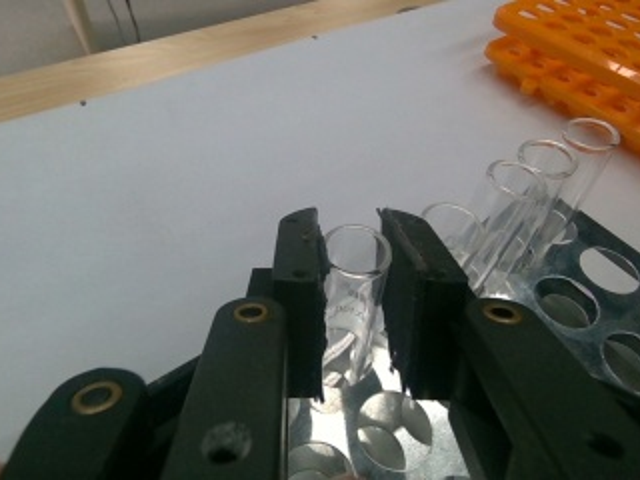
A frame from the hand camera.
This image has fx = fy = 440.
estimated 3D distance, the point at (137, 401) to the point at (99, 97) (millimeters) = 316
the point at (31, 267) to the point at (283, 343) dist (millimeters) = 207
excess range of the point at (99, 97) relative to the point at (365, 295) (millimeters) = 221
